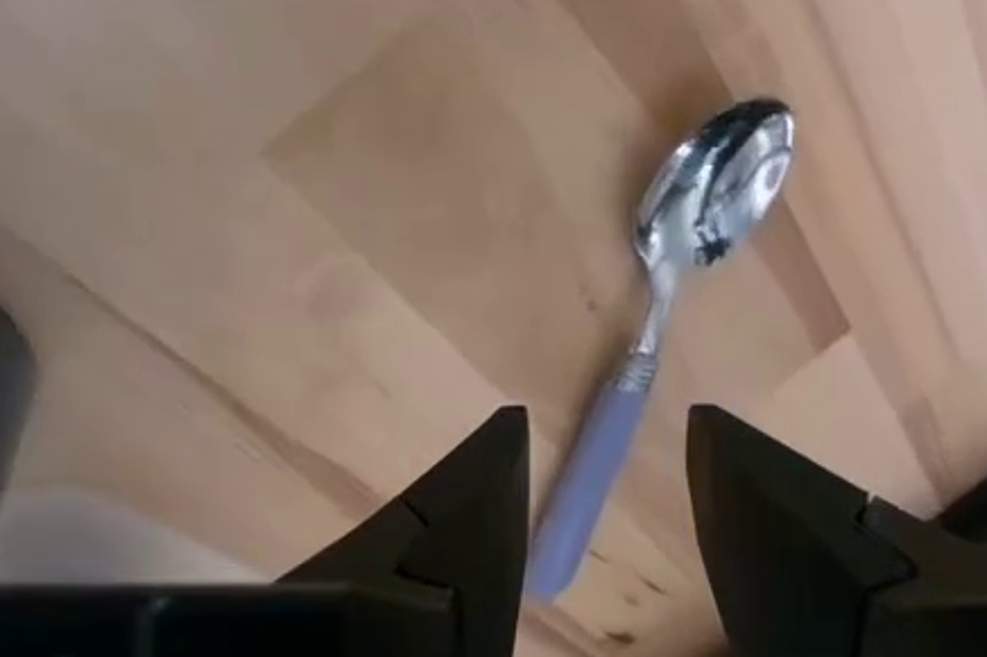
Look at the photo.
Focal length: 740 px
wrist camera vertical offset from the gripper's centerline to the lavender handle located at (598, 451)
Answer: 5.4 centimetres down
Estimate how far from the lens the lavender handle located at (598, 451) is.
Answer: 20.4 centimetres
